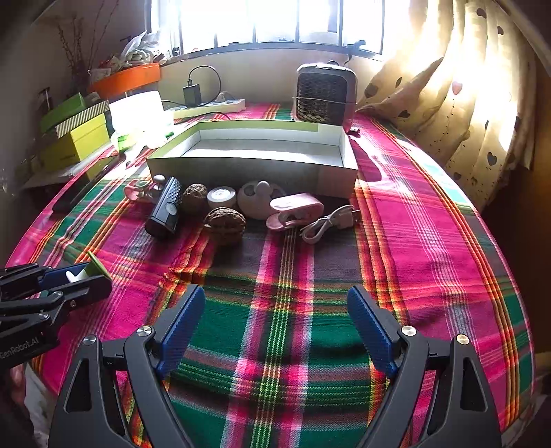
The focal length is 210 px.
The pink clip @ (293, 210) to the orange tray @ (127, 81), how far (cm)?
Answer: Somewhere around 71.8 cm.
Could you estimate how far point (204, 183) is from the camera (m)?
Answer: Depth: 0.228 m.
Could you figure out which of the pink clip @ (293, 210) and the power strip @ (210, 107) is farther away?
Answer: The power strip sits farther back.
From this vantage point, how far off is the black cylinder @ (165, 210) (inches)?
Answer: About 6.6 in from the camera.
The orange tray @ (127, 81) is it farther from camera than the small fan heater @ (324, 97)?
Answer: yes
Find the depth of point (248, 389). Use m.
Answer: Looks like 0.091 m.
